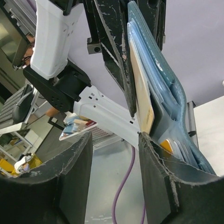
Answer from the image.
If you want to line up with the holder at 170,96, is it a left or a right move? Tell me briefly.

Relative to my fingers, the holder at 170,96 is on my right.

